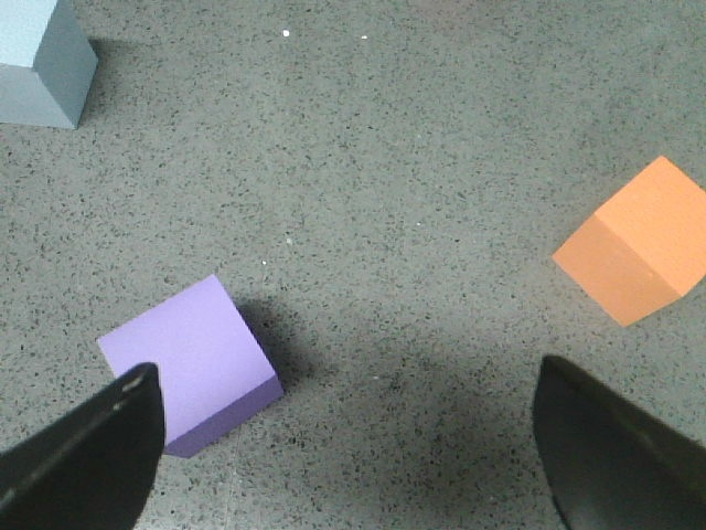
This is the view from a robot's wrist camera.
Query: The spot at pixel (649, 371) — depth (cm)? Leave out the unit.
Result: 32
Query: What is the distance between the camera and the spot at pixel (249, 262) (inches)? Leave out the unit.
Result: 13
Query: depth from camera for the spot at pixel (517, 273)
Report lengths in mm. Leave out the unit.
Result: 341
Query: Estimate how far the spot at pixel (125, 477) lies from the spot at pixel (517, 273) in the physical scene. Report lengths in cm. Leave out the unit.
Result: 28
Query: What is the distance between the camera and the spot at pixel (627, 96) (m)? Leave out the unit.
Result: 0.40
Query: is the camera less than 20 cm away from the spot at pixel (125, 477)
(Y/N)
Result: Y
